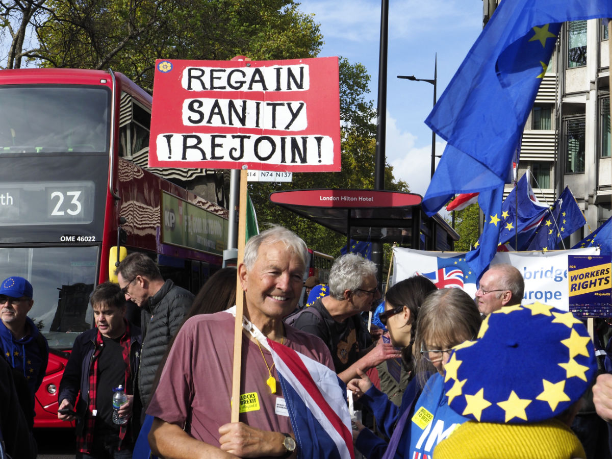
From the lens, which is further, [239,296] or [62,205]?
[62,205]

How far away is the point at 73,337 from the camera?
8938 mm

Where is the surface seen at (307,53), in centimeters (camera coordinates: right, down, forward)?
(7, -719, 3097)

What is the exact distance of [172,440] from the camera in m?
2.85

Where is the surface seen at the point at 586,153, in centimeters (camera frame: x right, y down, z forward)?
(1061, -286, 2867)

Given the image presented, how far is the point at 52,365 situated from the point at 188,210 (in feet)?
14.7

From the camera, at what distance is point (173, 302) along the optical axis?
5.11 metres

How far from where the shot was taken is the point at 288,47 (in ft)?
91.0

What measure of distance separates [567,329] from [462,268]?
321 inches

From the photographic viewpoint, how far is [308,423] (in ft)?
9.73

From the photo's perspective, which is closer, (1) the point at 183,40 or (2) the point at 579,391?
(2) the point at 579,391

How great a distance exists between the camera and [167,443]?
2854mm

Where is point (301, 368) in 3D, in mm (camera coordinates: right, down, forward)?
(-20, 562, 3068)

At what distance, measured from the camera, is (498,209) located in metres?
6.47

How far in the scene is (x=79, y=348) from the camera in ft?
17.6

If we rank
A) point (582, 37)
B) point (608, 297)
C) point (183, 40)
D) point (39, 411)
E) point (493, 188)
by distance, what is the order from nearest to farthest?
point (493, 188) < point (608, 297) < point (39, 411) < point (183, 40) < point (582, 37)

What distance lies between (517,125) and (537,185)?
34.1 meters

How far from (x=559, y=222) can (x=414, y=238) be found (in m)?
5.46

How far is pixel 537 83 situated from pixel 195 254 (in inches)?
340

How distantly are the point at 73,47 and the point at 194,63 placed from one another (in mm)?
14803

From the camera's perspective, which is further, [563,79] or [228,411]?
[563,79]

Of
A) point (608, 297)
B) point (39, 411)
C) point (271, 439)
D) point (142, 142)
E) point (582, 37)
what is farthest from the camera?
point (582, 37)

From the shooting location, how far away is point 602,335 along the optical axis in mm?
7129
